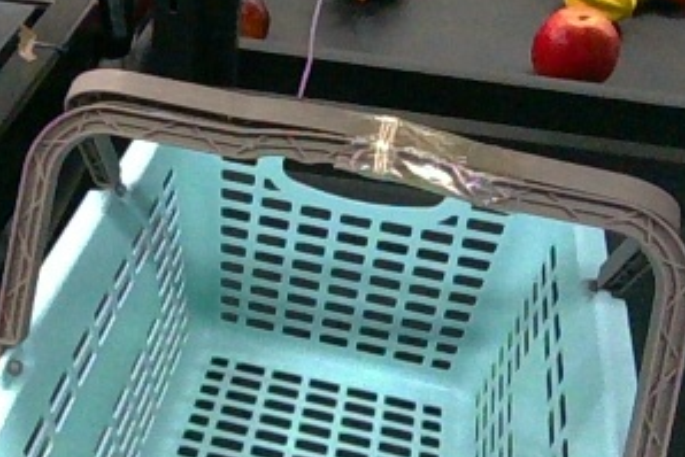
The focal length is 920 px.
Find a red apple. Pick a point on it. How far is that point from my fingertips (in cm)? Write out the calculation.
Where the fingertips would meet: at (329, 304), depth: about 10.2 cm
Red apple: at (575, 44), depth: about 105.7 cm
Ahead = object depth - fingertip depth = 105.7 - 10.2 = 95.5 cm
Right of the fingertips: about 38.1 cm
Down from the fingertips: about -12.6 cm
Distance = sqrt(ahead^2 + right^2 + down^2) = sqrt(95.5^2 + 38.1^2 + (-12.6)^2) = 103.6 cm
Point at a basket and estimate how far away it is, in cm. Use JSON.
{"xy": [306, 430], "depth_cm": 64.1}
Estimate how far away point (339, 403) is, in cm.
66.3
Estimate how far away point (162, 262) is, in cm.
61.6
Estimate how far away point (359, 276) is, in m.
0.662
